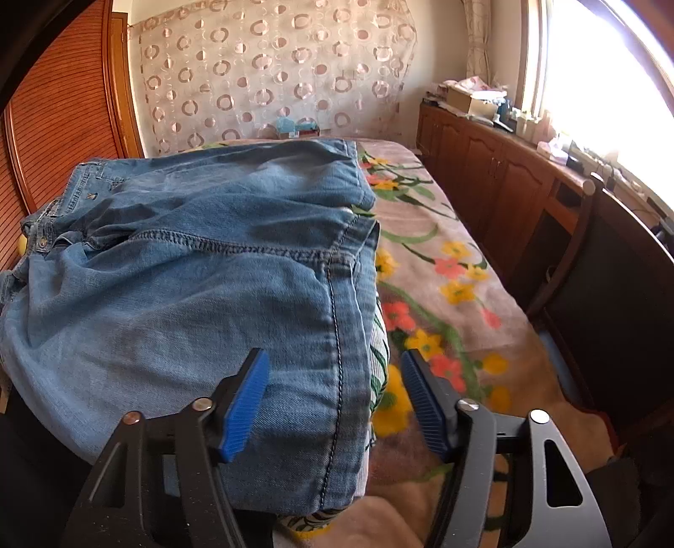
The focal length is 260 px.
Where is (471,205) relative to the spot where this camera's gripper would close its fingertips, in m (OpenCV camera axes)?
(0.825, -0.566, 1.276)

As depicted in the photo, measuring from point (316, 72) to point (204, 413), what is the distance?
2229 mm

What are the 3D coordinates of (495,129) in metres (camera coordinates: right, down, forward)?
(0.915, -0.931, 1.115)

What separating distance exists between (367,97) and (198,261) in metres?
2.146

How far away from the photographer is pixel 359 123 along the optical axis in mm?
1795

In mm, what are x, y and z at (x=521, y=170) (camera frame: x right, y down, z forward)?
(908, -597, 973)

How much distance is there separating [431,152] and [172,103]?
2.097 metres

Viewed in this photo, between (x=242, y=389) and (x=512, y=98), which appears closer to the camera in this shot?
(x=242, y=389)

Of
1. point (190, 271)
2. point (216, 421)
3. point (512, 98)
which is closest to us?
point (216, 421)

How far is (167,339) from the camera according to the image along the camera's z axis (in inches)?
4.16

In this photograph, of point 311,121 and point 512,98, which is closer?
point 512,98

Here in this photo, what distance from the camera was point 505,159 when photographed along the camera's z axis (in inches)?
41.68

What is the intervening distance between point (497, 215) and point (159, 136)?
2.562m

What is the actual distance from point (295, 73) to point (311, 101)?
0.906ft

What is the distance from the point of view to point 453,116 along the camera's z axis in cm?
137.0

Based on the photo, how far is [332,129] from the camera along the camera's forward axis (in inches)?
71.89

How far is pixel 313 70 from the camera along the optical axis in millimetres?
1505

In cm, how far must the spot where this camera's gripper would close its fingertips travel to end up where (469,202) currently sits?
163.8

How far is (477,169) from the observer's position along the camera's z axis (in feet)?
4.226

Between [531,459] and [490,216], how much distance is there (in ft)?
5.019

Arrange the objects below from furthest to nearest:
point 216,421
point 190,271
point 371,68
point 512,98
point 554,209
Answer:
1. point 371,68
2. point 512,98
3. point 554,209
4. point 190,271
5. point 216,421

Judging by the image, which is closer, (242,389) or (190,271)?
(242,389)

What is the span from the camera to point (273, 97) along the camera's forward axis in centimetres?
162.7

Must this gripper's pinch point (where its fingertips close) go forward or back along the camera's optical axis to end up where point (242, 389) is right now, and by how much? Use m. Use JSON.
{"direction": "back", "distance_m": 0.052}

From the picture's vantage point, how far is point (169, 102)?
1480 millimetres

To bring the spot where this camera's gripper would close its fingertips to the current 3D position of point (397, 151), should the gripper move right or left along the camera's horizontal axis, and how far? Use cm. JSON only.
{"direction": "right", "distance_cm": 30.8}

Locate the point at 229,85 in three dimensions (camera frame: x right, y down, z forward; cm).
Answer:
(-78.5, -158.4, 149.6)
